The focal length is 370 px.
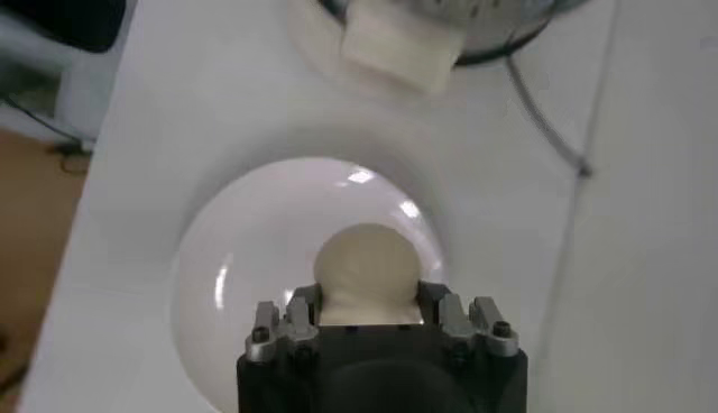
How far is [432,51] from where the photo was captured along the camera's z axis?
0.266 m

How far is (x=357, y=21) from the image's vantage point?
0.254m

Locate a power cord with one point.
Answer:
(545,125)

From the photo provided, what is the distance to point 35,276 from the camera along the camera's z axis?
3.354 feet

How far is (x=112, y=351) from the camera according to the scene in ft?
1.302

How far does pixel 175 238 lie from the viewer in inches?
16.21

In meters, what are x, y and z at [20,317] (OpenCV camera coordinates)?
(-0.948, 0.289, 1.019)

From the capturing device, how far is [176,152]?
16.21 inches

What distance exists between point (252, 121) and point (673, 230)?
0.505 m

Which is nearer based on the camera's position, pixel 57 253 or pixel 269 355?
pixel 269 355

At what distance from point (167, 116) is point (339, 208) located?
0.716 ft

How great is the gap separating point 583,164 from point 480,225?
183 mm

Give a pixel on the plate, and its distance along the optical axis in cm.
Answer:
(236, 269), 42.1 cm

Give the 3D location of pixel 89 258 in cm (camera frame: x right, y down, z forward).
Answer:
(-29.1, 4.9, 39.2)

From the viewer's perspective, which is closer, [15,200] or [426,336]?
[426,336]

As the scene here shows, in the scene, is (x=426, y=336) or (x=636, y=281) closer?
(x=426, y=336)

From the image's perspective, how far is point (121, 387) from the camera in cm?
39.8

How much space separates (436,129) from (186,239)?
32.7 cm

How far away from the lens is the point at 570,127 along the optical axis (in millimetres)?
524
